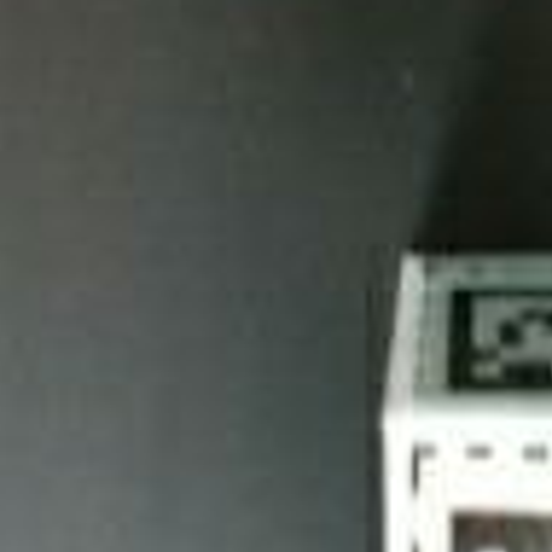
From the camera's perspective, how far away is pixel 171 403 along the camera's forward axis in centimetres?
11.3

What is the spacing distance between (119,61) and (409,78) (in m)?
0.033

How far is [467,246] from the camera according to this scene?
10.4cm

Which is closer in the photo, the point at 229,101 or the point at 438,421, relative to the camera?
the point at 438,421

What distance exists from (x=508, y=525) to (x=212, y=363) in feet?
0.148

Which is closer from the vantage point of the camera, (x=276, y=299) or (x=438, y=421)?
(x=438, y=421)

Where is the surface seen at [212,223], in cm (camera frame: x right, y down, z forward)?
(-0.7, -0.3, 10.9)

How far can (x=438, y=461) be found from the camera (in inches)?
3.01

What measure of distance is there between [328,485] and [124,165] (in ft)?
0.104

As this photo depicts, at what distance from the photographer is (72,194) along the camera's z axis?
11.2cm

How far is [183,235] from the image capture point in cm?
11.0

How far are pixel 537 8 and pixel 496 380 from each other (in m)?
0.030

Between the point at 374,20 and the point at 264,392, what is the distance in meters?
0.028

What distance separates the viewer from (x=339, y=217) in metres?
0.106

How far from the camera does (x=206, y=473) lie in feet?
0.374

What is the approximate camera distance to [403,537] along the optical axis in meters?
0.078

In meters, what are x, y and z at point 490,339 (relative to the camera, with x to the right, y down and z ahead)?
(0.021, 0.004, 0.088)

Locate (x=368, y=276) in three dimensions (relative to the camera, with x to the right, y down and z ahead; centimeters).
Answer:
(1.1, 0.0, 10.6)

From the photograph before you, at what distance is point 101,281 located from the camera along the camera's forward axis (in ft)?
0.371
